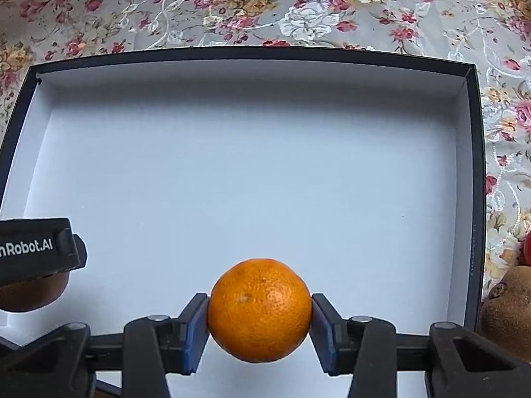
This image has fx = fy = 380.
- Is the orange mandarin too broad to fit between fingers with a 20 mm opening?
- Yes.
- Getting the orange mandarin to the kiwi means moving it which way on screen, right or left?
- Left.
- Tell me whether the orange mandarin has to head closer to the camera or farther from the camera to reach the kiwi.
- Farther.
